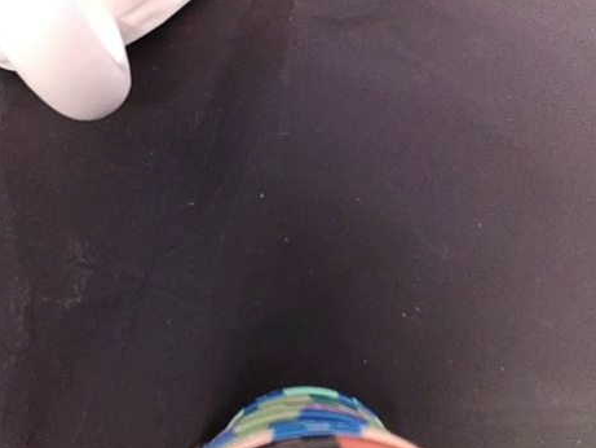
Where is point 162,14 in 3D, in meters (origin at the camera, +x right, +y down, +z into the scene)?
(-0.040, -0.063, 0.118)

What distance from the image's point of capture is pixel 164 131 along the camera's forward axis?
11.5cm

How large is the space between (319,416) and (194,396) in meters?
0.037

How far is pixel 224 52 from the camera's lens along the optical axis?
0.398 ft

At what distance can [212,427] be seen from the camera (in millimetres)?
95

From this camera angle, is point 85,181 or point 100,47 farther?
point 85,181

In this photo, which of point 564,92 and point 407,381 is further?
point 564,92

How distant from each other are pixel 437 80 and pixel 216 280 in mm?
83

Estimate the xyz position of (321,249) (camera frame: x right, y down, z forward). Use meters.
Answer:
(0.006, 0.006, 0.106)

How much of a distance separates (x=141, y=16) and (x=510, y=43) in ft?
0.373

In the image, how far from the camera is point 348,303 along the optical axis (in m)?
0.103

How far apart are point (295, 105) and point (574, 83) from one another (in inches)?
3.64

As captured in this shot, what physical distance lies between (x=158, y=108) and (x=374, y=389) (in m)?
0.093

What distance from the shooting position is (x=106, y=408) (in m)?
0.095

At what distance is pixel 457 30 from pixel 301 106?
5.8cm

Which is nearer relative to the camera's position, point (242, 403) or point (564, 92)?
point (242, 403)

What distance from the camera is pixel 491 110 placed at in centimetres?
11.7

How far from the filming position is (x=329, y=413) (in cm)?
7.5

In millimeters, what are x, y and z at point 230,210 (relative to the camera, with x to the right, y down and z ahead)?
(-17, -3, 109)

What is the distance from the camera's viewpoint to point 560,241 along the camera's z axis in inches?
4.19

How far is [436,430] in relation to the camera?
0.094m
